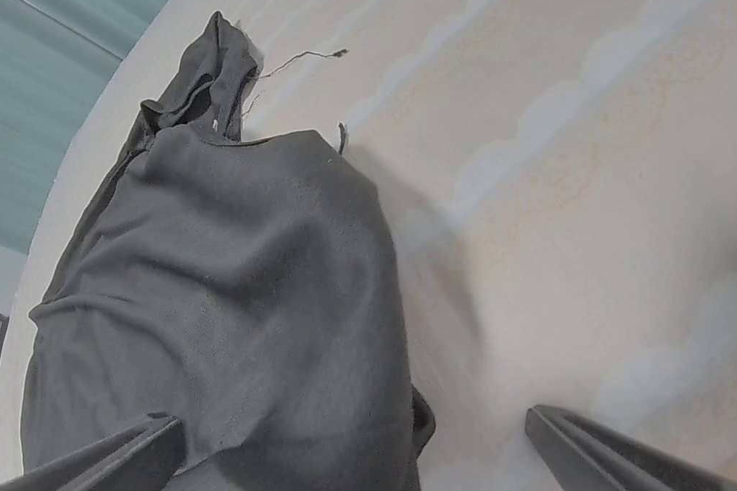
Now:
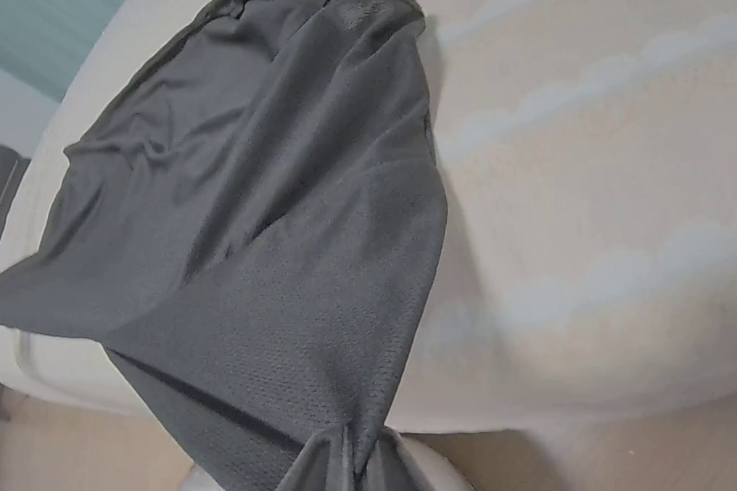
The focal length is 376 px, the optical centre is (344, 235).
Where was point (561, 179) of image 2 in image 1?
[532, 276]
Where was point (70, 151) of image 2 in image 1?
[34, 315]
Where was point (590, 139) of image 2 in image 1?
[555, 210]
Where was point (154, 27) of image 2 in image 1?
[92, 170]
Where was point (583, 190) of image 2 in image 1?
[566, 283]
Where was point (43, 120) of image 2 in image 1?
[14, 277]
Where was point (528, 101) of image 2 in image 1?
[464, 179]
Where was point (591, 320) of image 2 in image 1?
hidden
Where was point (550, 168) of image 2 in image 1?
[515, 264]
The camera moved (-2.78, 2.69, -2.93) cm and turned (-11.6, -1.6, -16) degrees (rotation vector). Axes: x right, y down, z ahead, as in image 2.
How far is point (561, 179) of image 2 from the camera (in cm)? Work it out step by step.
Same point in image 1: (532, 276)
Lens distortion: too large to triangulate
Depth by eye ≈ 12.7 cm
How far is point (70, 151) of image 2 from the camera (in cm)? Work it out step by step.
Same point in image 1: (34, 315)
Lens distortion: too large to triangulate
Depth by eye ≈ 53.7 cm
